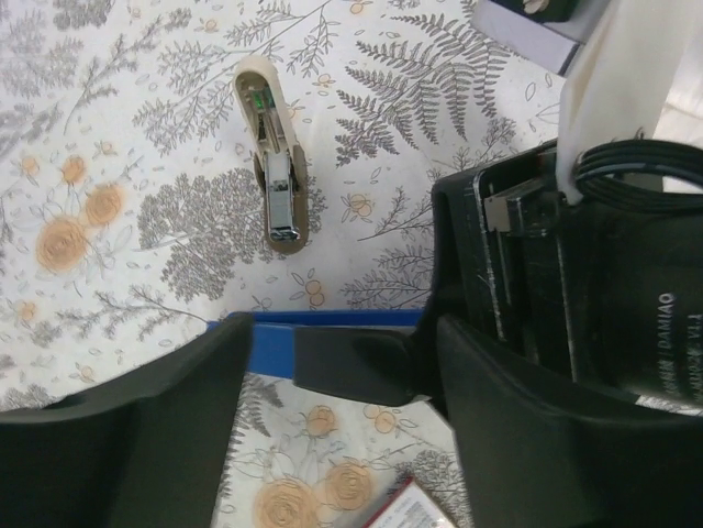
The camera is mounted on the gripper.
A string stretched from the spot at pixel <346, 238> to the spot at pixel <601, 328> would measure 0.17 meters.
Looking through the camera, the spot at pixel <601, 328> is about 0.11 meters away.
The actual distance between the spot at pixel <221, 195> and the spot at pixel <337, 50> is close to 0.13 meters.
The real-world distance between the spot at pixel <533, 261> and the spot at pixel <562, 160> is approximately 0.03 meters.
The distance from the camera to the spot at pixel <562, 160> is 0.11 meters.
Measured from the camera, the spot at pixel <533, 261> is 0.11 meters away.
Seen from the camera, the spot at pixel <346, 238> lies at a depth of 0.27 meters.
